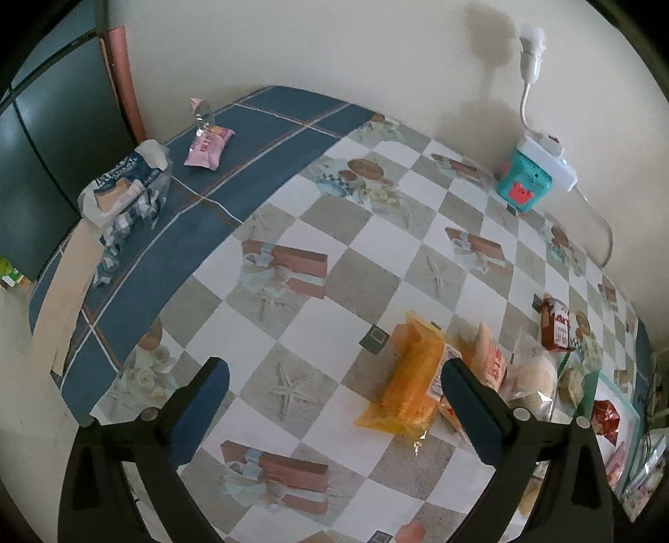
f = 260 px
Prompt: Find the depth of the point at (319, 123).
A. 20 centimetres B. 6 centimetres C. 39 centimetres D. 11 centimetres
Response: C

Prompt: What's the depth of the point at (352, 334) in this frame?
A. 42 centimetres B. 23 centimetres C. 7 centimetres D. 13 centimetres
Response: B

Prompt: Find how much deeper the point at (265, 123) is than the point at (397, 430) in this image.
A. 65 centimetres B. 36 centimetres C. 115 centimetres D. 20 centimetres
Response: D

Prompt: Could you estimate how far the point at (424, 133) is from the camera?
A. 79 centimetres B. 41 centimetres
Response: B

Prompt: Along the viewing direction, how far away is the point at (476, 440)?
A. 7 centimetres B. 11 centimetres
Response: A

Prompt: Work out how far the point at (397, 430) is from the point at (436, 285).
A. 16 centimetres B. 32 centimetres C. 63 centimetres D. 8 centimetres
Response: A

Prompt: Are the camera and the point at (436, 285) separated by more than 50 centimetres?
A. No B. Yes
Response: A

